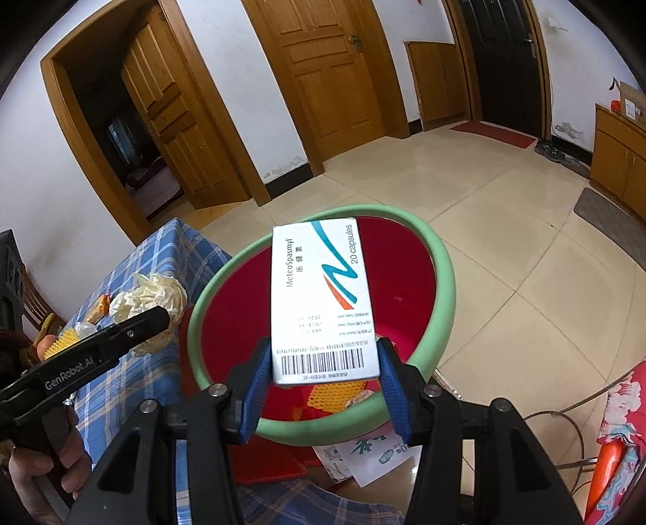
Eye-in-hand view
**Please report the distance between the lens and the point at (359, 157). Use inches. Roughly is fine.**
67in

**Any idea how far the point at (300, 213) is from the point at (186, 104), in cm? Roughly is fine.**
119cm

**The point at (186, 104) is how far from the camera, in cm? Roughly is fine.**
121cm

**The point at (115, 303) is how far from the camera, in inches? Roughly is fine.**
5in

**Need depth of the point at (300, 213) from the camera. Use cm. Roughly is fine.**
139cm

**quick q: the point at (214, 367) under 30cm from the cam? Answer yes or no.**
yes

